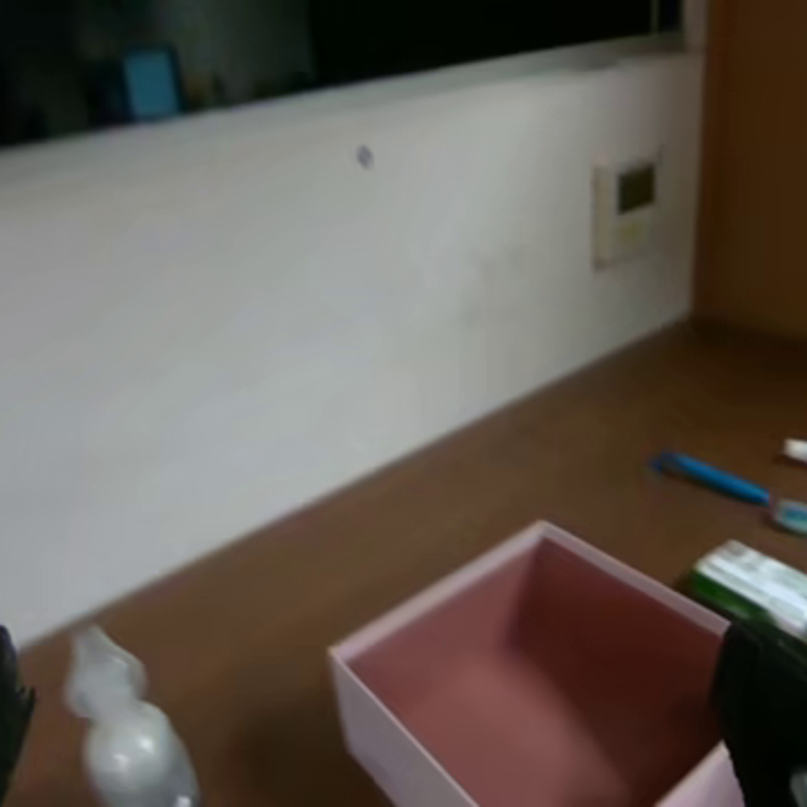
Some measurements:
1. The bottle at <137, 761>: how do the jaws need to move on all three axes to get there? Round it. Reply in plain English.
To get to the bottle at <137, 761>: 12 centimetres left, 24 centimetres down and 17 centimetres forward.
